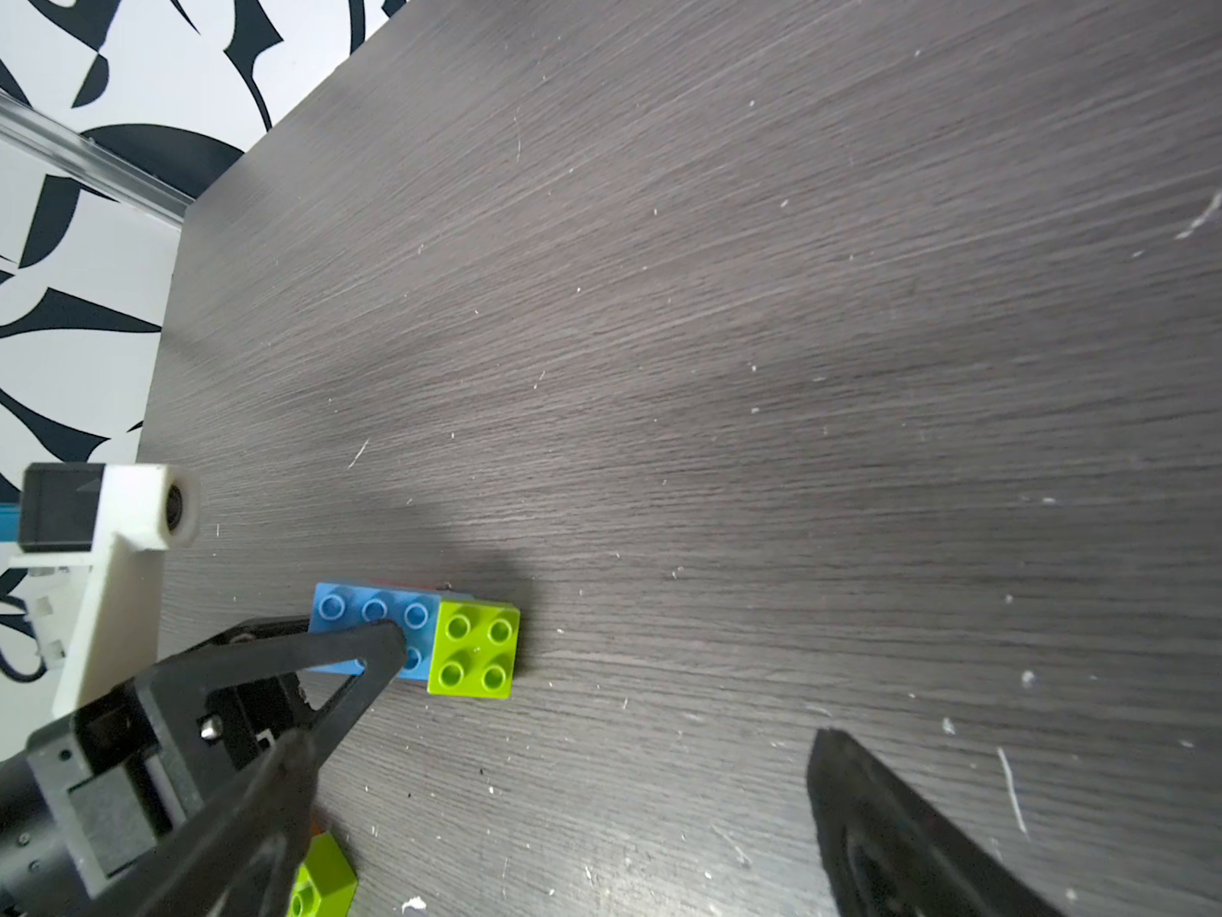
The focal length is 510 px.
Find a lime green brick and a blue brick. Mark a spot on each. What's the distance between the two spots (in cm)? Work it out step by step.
Lime green brick: pixel (474, 651), depth ~ 19.8 cm
Blue brick: pixel (371, 613), depth ~ 20.2 cm
Gap across the image ~ 4.3 cm
Depth gap = 20.2 - 19.8 = 0.4 cm
Straight-line distance = sqrt(gap across the image**2 + depth gap**2) = sqrt(4.3**2 + 0.4**2) = 4.3 cm
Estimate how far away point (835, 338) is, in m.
0.17
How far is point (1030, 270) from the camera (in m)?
0.14
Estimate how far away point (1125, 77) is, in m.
0.14
